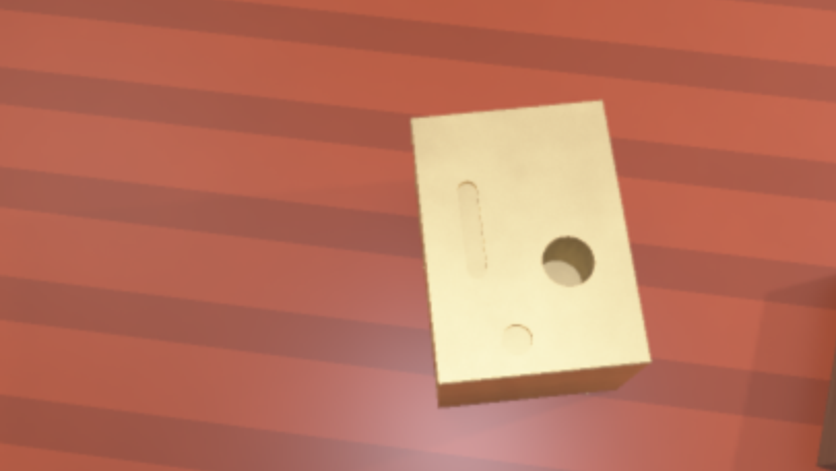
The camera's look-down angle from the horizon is 71°.
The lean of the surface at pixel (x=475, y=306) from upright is 90°.
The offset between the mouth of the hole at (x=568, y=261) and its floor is 0.04 meters.
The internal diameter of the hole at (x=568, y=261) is 0.02 meters.
